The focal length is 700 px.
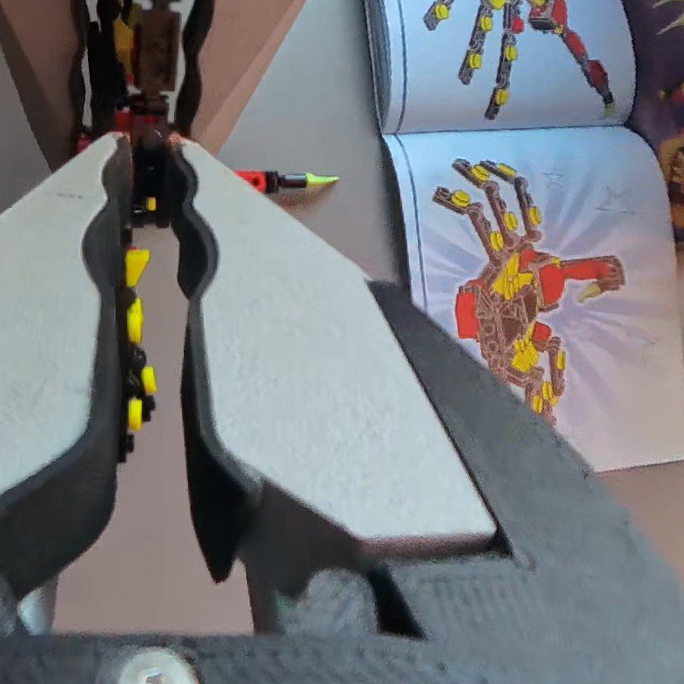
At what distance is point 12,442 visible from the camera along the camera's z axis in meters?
0.07

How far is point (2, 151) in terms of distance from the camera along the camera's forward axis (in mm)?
214

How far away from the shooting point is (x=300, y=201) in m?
0.26

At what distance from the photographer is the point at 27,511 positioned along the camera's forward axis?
0.07 metres

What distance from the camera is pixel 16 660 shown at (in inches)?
2.04

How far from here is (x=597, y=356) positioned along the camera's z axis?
299 millimetres

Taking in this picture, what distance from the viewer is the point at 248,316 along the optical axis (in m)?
0.09

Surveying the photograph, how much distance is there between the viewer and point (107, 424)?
7.4cm
